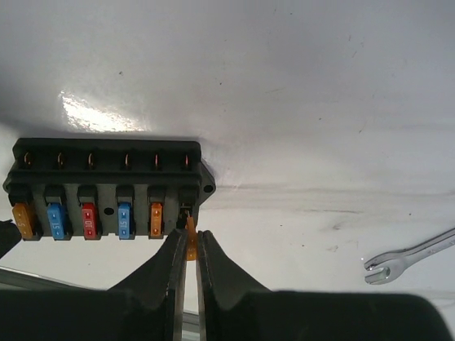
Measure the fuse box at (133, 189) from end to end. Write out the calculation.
Real size ≈ 10.6 cm
Opposite edges: (4, 189), (214, 189)
Size in pixels = 214 - 4 = 210 px
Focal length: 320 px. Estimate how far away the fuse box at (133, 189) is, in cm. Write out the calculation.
Distance = focal length * real size / size in pixels = 320 * 10.6 / 210 = 16.2 cm
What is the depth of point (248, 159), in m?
0.18
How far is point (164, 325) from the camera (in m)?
0.07
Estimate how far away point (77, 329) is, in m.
0.03
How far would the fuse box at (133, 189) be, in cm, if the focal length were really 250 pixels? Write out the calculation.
Distance = focal length * real size / size in pixels = 250 * 10.6 / 210 = 12.6 cm
